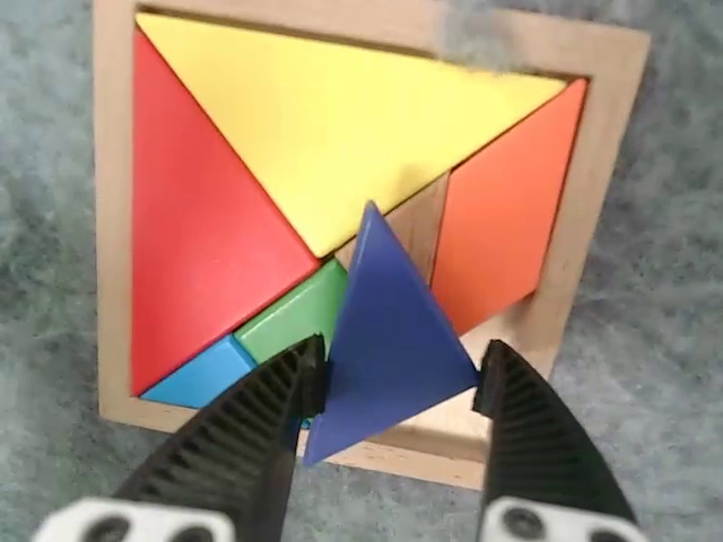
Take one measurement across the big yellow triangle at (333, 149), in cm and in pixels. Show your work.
Physical size ≈ 4.7 cm
Endpoints: (316, 255), (351, 47)
Size in pixels = √((351 − 316)² + (255 − 47)²) = 211 px
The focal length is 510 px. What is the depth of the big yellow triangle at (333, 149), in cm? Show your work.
Depth = focal length × physical size / size in pixels = 510 × 4.7 / 211 = 11.4 cm
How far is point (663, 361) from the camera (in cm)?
13.5
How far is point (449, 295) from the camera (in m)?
0.124
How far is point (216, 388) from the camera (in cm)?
13.8
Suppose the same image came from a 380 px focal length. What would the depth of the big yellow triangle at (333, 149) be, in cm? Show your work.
Depth = focal length × physical size / size in pixels = 380 × 4.7 / 211 = 8.5 cm
